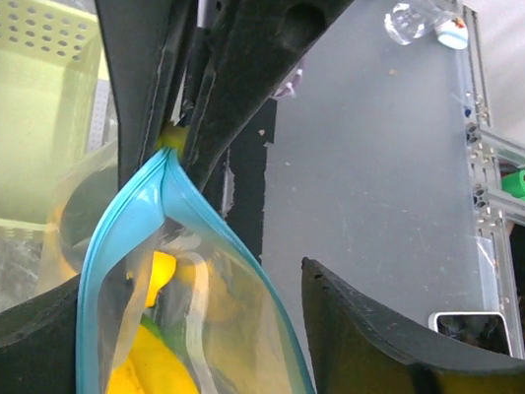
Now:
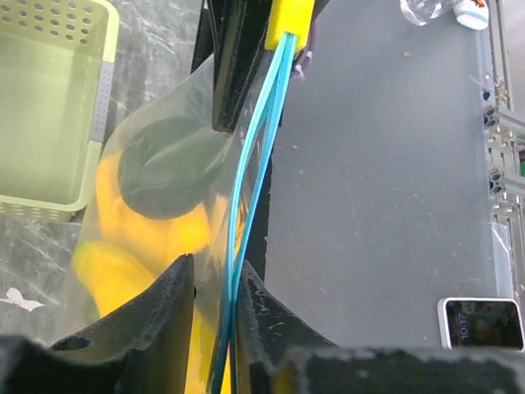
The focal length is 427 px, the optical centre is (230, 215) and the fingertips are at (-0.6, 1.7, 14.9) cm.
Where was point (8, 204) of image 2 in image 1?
out of view
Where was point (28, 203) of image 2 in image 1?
[15, 224]
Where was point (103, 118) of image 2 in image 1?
[99, 137]
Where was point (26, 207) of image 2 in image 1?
[15, 228]
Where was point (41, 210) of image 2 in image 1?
[32, 231]
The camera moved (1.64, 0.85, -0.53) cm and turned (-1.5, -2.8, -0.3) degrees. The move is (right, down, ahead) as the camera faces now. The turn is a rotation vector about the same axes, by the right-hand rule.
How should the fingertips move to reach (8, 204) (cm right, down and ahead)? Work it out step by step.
In image 1: out of view, so can't triangulate
Depth ≈ 33.3 cm
Right of the camera ≈ -17.5 cm
Down from the camera ≈ -0.9 cm
Offset = (right, down, depth) - fingertips = (-17.5, -0.9, 33.3) - (-0.6, 1.7, 14.9) = (-16.9, -2.6, 18.4) cm
Would the fingertips close on that exact spot? no
